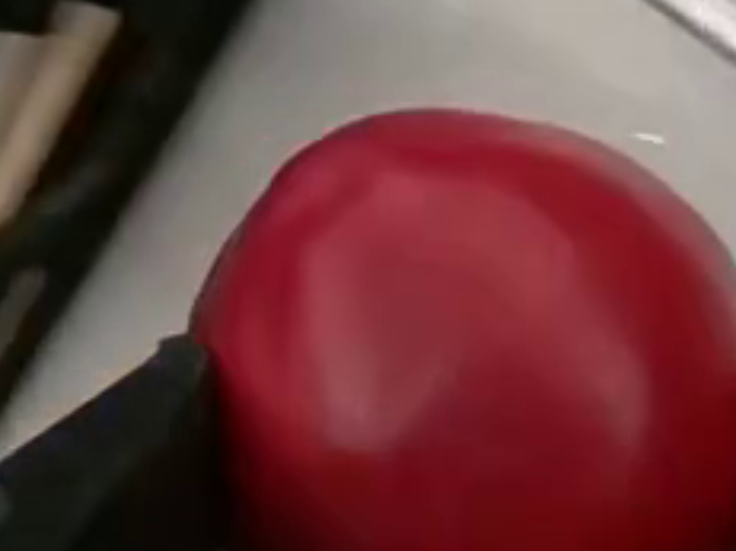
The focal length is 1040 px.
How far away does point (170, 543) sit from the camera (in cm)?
8.6

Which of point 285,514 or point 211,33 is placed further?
point 211,33

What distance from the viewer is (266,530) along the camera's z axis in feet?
0.315

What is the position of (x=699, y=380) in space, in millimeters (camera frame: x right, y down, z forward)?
(30, 9, 93)

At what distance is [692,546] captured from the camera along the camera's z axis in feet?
0.304

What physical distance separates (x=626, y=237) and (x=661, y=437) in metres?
0.019

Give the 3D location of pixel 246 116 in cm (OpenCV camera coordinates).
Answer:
(-5.8, -7.7, 49.3)

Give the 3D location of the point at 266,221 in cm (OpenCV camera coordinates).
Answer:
(-1.0, -0.6, 10.4)

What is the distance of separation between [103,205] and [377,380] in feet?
1.592

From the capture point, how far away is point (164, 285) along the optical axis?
0.530m

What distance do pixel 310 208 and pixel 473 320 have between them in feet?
0.068

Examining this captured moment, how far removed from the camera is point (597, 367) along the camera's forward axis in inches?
3.54

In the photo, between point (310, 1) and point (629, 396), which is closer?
point (629, 396)

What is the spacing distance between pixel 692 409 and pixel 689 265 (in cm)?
1.4

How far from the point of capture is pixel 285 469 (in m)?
0.094

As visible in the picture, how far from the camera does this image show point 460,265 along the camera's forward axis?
93mm

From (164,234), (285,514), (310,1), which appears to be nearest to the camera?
(285,514)

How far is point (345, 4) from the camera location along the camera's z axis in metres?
0.453

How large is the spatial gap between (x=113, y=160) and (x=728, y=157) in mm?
326

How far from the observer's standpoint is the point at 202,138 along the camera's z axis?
20.37 inches

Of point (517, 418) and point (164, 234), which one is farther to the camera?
point (164, 234)

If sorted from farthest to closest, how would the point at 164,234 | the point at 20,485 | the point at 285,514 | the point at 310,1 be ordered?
the point at 164,234, the point at 310,1, the point at 285,514, the point at 20,485
